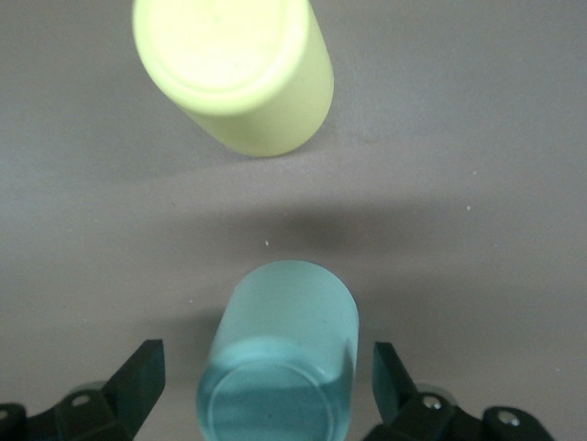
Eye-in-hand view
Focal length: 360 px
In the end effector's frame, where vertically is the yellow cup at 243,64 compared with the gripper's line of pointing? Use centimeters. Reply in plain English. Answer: Target offset 11.4 centimetres up.
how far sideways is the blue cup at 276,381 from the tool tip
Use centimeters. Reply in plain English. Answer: It's 0.4 centimetres right.
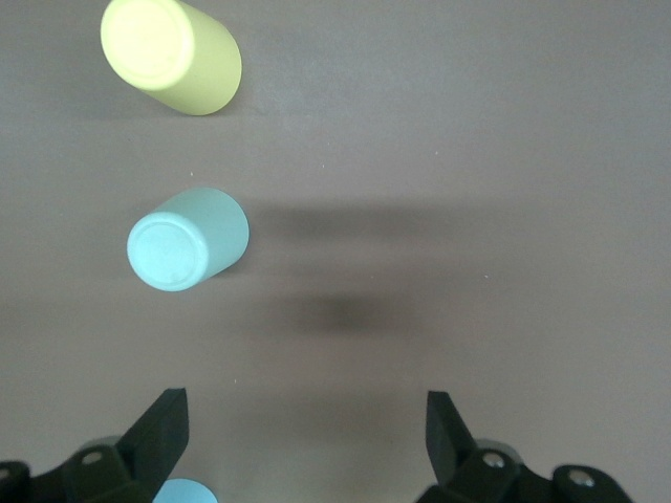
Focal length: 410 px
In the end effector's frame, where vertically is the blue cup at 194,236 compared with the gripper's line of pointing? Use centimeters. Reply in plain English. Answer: Target offset 5.8 centimetres up.
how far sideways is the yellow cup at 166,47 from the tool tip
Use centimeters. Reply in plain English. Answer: It's 9.1 centimetres left.
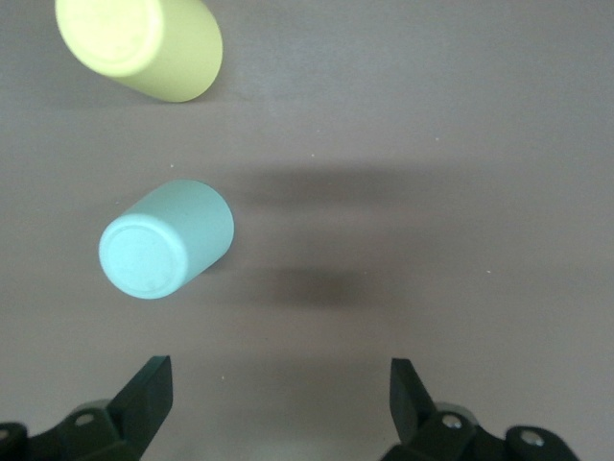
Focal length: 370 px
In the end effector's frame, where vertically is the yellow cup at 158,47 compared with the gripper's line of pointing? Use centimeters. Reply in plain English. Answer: Target offset 15.3 centimetres up.
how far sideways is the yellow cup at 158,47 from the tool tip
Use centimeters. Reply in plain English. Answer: It's 6.9 centimetres left.
